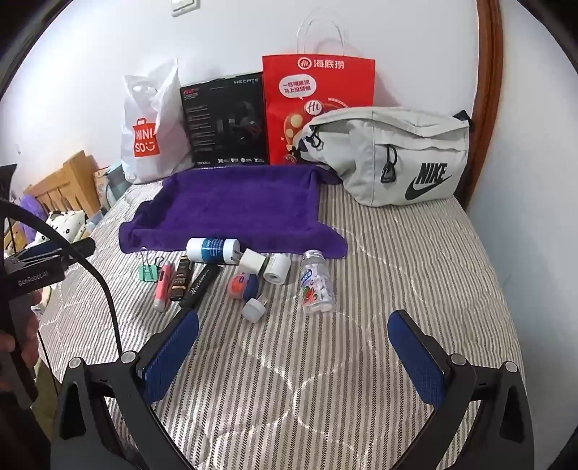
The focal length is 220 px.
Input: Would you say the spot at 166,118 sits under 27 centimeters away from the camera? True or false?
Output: false
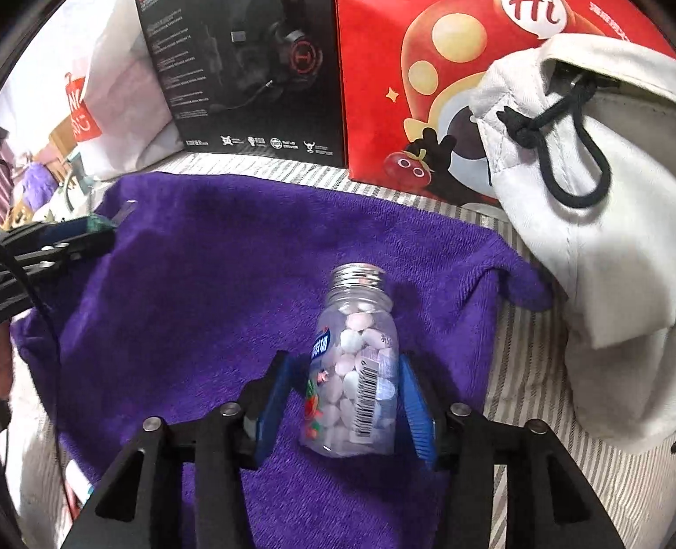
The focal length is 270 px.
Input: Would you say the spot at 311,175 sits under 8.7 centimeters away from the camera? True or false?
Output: false
